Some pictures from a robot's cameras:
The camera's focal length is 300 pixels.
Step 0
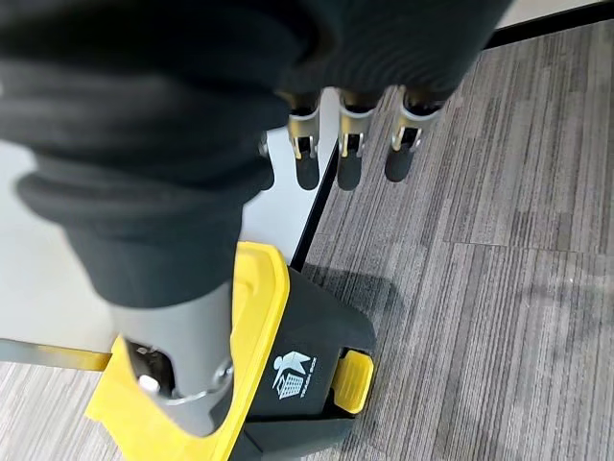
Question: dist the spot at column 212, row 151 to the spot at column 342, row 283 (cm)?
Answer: About 73.0 centimeters

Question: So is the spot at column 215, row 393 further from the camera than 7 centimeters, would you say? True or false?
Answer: True

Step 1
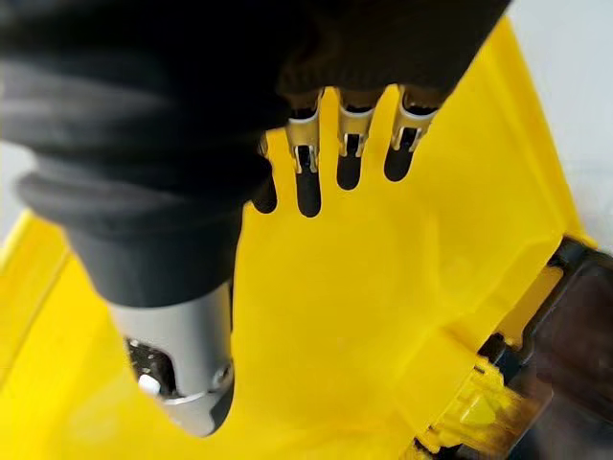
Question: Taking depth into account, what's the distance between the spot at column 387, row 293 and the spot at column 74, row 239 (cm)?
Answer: About 24.4 centimeters

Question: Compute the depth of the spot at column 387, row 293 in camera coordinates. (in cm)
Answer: About 26.9 centimeters

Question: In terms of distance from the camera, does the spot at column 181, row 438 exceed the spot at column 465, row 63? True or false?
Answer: True

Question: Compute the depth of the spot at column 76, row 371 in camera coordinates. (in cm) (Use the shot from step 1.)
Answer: About 18.0 centimeters

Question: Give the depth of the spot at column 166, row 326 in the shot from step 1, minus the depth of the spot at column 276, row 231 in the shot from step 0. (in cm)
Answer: -68.4 centimeters

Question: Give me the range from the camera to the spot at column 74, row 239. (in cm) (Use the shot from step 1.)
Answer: About 6.7 centimeters

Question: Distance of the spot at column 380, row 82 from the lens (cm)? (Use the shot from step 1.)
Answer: About 8.3 centimeters

